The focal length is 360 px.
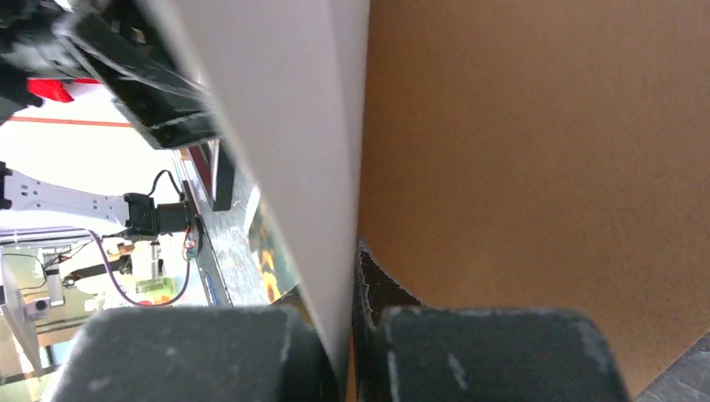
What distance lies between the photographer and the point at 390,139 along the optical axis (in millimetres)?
207

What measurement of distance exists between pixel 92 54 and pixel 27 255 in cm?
101.0

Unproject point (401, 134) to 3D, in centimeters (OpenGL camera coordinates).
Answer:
(2.7, 3.8, -20.0)

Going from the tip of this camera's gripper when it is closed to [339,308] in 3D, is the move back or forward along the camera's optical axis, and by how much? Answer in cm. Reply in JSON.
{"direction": "back", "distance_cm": 7.1}

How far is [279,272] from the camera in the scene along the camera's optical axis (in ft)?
1.20

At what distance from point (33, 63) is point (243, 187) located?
0.745 feet

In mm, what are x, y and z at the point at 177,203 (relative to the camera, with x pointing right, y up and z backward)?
(-359, -3, -736)

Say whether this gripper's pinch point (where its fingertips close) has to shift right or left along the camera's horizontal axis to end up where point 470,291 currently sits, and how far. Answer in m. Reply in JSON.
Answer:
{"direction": "right", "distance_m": 0.056}

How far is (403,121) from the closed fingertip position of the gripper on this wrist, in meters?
0.08

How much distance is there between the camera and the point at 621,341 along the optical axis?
0.387ft

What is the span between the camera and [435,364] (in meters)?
0.03

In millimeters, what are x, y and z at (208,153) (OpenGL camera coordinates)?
(-236, 79, -586)

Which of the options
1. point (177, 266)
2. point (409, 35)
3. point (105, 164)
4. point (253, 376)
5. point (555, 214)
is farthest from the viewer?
point (177, 266)

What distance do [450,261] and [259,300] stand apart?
1.017ft

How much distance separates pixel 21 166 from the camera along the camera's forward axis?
83.8cm

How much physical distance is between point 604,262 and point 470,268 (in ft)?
0.18

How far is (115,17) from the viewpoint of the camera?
246 millimetres

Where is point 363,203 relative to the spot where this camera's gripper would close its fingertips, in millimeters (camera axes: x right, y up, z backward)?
(8, 16, -84)

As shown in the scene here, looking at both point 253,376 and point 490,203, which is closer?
point 253,376

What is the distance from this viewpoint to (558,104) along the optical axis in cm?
13.0

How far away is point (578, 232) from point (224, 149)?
0.42 metres

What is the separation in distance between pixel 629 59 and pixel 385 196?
0.13 meters

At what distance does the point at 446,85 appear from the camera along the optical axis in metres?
0.17

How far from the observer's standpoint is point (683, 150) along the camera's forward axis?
0.10 metres

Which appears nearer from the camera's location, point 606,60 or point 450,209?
point 606,60

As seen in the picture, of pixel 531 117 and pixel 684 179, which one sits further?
pixel 531 117

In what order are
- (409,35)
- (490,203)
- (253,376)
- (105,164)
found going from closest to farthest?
(253,376) < (490,203) < (409,35) < (105,164)
